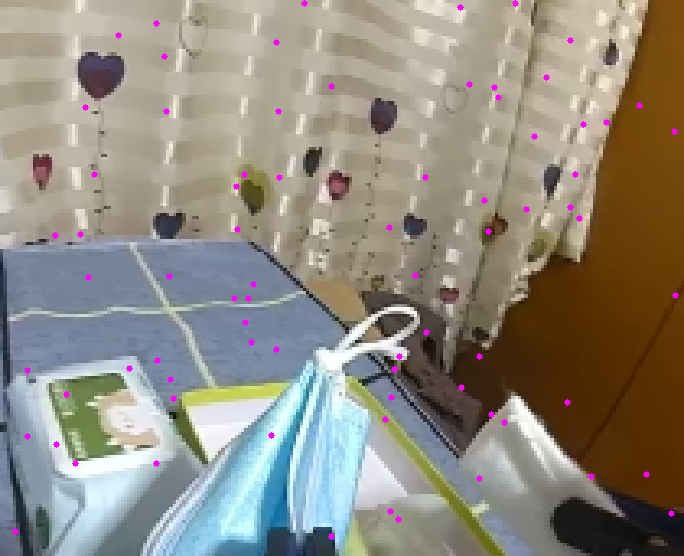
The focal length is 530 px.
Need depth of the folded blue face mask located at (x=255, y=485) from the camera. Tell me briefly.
Approximately 126 millimetres.
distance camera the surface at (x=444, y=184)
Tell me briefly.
Estimated at 975 millimetres.
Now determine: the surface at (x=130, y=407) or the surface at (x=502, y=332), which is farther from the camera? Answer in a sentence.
That's the surface at (x=502, y=332).
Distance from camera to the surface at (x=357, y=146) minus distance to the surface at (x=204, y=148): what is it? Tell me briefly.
Looks like 171 millimetres.
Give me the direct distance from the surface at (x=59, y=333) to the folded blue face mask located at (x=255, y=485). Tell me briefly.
Close to 372 millimetres.
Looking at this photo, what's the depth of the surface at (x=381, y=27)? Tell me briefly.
Estimated at 773 millimetres.
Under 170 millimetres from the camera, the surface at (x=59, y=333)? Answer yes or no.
No
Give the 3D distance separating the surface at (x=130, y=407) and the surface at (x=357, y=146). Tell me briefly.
Roughly 688 millimetres.
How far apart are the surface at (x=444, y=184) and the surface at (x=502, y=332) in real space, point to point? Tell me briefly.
About 381 millimetres.
